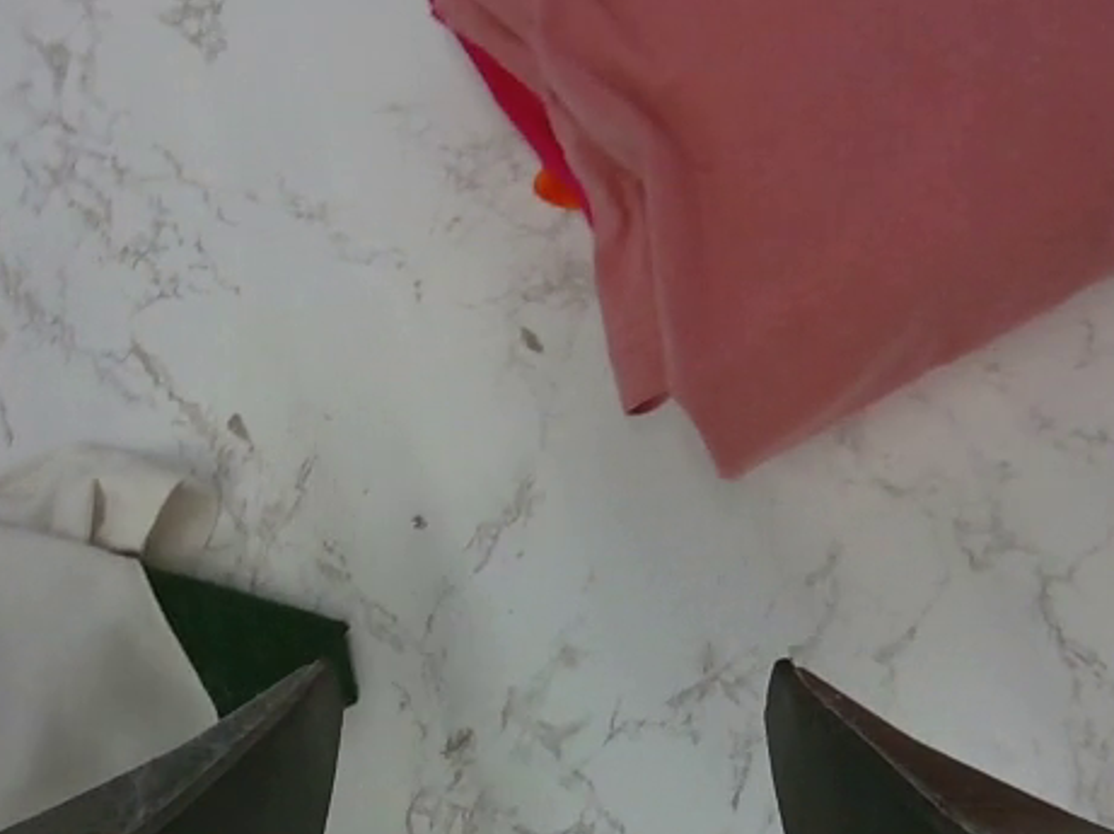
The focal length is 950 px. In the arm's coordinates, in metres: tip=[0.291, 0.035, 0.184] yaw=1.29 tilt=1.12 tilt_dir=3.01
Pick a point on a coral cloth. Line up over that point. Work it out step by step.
Coral cloth: pixel (846, 175)
Spot straight below the gripper: (713, 736)
Gap right in the image ≈ 0.055 m
Gap up in the image ≈ 0.131 m
Image right, in the arm's axes = (cos(yaw), sin(yaw)) = (cos(1.29), sin(1.29)) = (0.277, 0.961)
Image up, in the arm's axes = (-sin(yaw), cos(yaw)) = (-0.961, 0.277)
Move = gap right × image right + gap up × image up = 0.055 × (0.277, 0.961) + 0.131 × (-0.961, 0.277) = (-0.111, 0.089) m
Target = tip + move = (0.291, 0.035) + (-0.111, 0.089) = (0.180, 0.124) m
Distance to move = √((-0.111)² + 0.089²) = 0.142 m
Lined up to begin with (within 0.02 m)? 0.142 ≥ 0.02, so no
